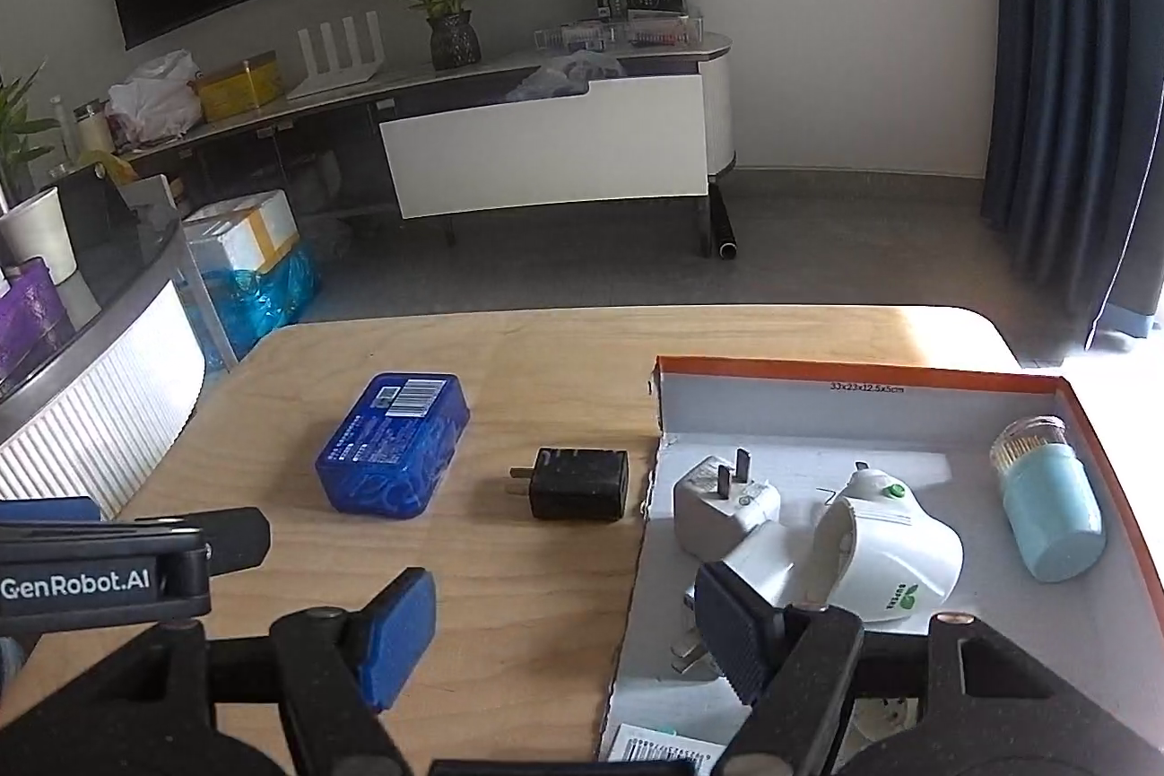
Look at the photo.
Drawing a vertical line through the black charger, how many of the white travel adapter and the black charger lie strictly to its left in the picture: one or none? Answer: none
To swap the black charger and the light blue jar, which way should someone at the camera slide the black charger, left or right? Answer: right
